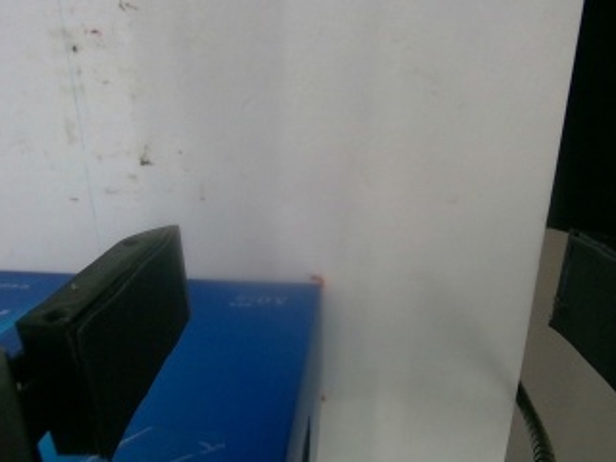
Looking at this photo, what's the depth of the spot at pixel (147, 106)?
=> 0.258m
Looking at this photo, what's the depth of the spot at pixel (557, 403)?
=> 1.018m
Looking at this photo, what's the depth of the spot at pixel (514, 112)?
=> 0.236m
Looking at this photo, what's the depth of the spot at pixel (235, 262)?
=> 0.281m
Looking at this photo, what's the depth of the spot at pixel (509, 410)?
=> 0.292m
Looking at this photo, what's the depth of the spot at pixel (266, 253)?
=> 0.277m
